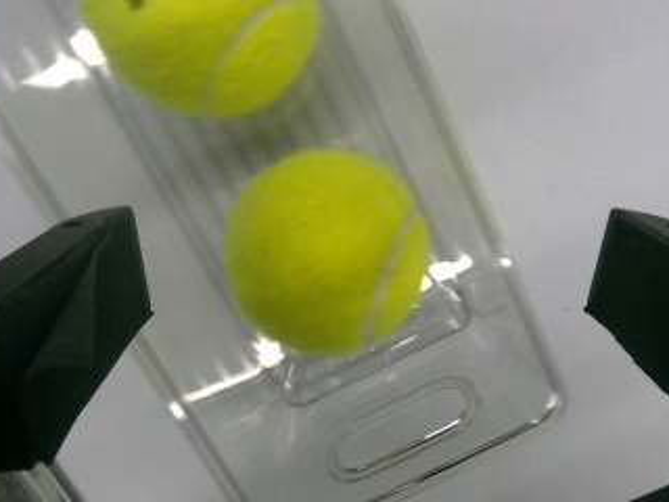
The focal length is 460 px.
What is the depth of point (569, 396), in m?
0.214
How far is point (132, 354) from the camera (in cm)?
19.5
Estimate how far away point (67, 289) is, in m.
0.065
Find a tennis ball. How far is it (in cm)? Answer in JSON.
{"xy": [212, 55], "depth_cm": 12.1}
